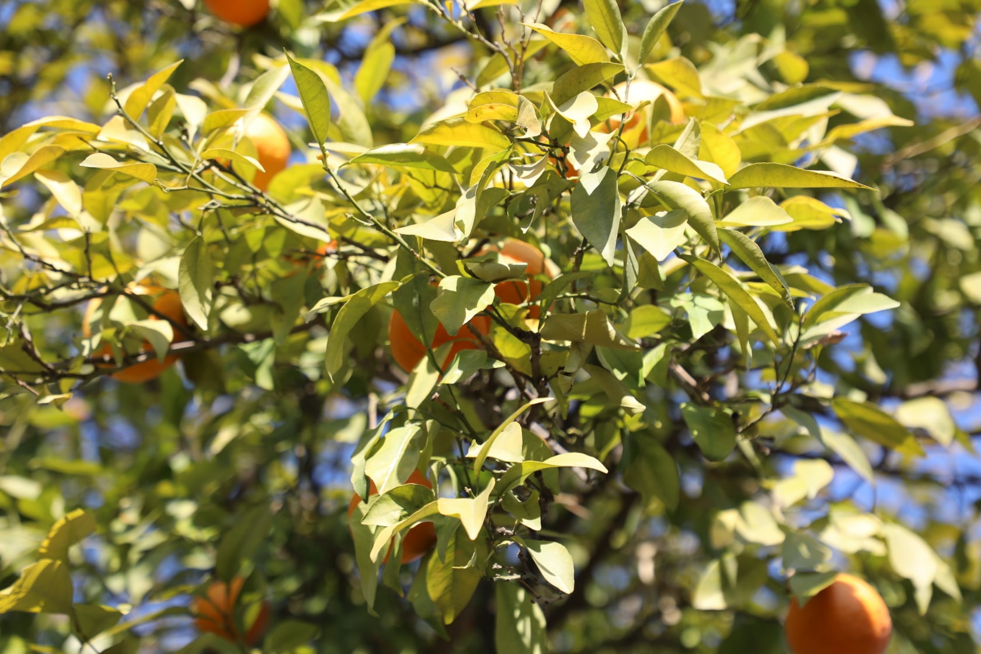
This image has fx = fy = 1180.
[request] depth from camera for the orange fruit located at (152, 364)
a) 0.537 meters b) 0.938 meters
[reply] b
[request] Give the depth of the yellowing leaf located at (574, 45) relative to the camera.
a) 1.258 meters b) 0.179 meters c) 0.657 meters d) 0.343 meters
[reply] c
[request] Need the camera-distance difference: the spot at pixel (196, 530) minus the spot at pixel (2, 350).
a) 0.073 meters b) 0.518 meters c) 0.141 meters d) 0.270 meters
[reply] d
[request] Quick one: depth of the green leaf located at (788, 177)?
a) 1.176 meters b) 0.368 meters c) 0.206 meters d) 0.658 meters
[reply] d
[request] Which object has the greater depth, the spot at pixel (861, 18) or the spot at pixel (612, 371)?
a) the spot at pixel (861, 18) b) the spot at pixel (612, 371)
[reply] a
[request] Say how far the green leaf located at (788, 177) is from the yellowing leaf located at (574, 45).
a) 0.140 meters b) 0.298 meters
[reply] a
